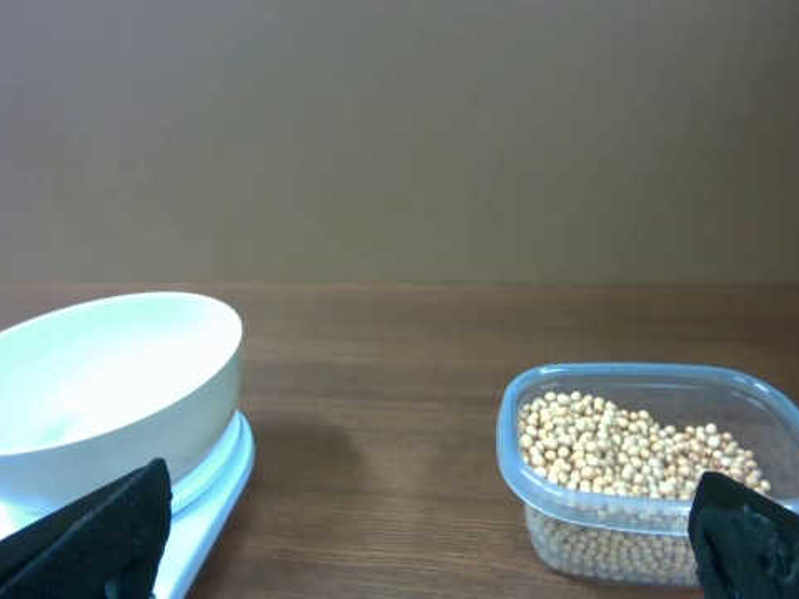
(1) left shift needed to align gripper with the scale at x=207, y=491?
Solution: Yes.
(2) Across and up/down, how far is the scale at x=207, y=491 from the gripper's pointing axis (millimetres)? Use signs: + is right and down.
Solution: (-132, 161)
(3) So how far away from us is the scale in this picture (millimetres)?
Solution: 313
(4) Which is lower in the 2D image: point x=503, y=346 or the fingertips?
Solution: The fingertips.
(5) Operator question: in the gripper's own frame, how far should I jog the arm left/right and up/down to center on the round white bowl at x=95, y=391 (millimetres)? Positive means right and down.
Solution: (-233, 140)
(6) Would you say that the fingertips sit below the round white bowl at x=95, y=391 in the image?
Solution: Yes.
